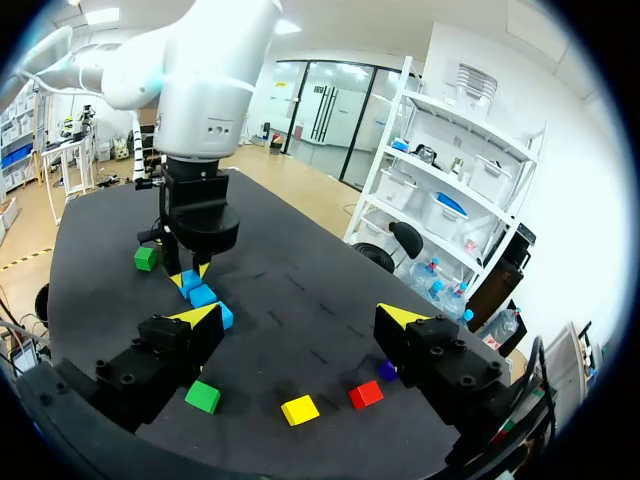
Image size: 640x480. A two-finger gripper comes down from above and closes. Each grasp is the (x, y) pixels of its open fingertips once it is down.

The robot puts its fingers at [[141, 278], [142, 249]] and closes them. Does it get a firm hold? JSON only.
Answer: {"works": true}

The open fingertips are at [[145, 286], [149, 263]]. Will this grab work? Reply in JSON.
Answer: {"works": false, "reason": "finger_hits_object"}

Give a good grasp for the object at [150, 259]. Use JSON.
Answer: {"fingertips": [[131, 259], [159, 269]]}

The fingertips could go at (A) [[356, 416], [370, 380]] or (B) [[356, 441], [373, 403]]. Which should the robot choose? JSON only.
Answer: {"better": "A", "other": "finger_hits_object"}

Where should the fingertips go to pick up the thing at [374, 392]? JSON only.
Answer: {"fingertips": [[339, 405], [382, 386]]}

